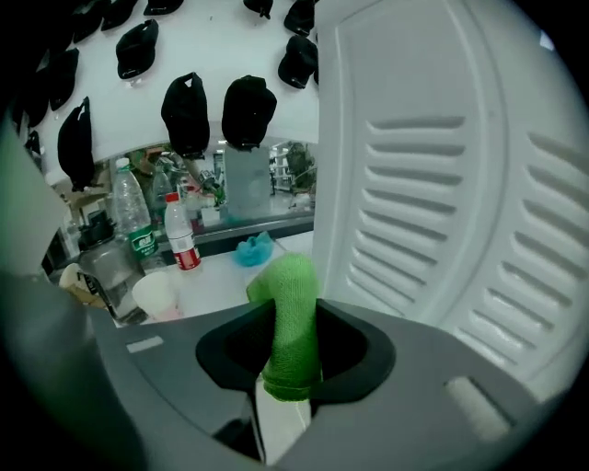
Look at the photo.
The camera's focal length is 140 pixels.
Query: Between the spot at 242,139 and the cloth at 290,322, which is at greater depth?
Result: spot at 242,139
Query: depth from camera for the spot at 329,146
Give it in centimetres. Number only.
Result: 9.2
Query: Which is farther away in this picture, the spot at 282,326 or the spot at 240,206?
Result: spot at 240,206
Query: From this vantage point, how far off is the spot at 380,224? Give it in centimetres. Number only.
Result: 7.5
Query: Please compare the spot at 212,128 and the spot at 239,228 and say which is nearer to the camera.
Result: spot at 212,128
